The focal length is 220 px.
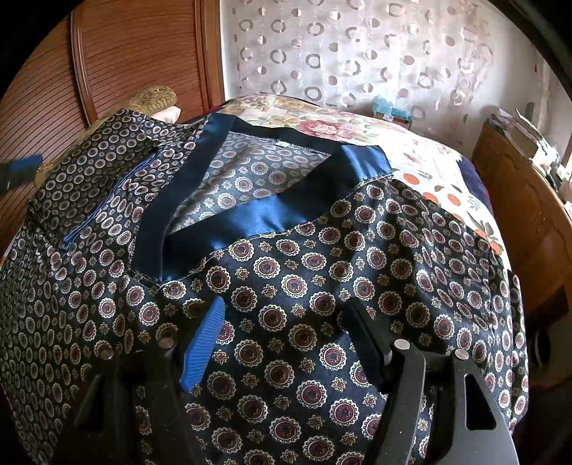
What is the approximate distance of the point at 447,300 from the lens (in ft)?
0.383

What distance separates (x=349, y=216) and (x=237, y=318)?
10.2 centimetres

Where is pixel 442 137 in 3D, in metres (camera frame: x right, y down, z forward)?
(1.291, -0.886, 1.350)

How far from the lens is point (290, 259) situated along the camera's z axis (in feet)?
0.453

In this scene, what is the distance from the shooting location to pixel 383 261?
13.7 cm

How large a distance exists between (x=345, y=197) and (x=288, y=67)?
6.219 feet

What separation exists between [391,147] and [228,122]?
0.814 meters

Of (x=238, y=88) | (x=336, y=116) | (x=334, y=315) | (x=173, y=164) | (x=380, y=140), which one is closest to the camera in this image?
(x=334, y=315)

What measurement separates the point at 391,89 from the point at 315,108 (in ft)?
2.710

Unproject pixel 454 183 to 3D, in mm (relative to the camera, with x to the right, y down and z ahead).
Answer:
(688, -252, 698)

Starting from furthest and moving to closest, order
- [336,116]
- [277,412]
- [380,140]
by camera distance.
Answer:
[336,116]
[380,140]
[277,412]

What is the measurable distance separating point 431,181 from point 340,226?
0.760 metres

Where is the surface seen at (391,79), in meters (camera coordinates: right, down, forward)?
(0.809, -1.266, 1.218)

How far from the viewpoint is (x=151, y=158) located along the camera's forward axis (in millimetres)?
221

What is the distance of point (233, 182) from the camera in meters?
0.186

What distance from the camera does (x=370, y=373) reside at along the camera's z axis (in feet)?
0.236

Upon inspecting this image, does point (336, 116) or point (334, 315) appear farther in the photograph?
point (336, 116)

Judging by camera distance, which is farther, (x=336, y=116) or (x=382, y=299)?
(x=336, y=116)

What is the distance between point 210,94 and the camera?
0.983 metres

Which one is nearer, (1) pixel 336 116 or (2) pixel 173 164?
(2) pixel 173 164

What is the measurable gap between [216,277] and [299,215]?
7.4 centimetres

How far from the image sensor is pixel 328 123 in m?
0.934

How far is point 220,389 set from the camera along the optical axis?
9.2 cm
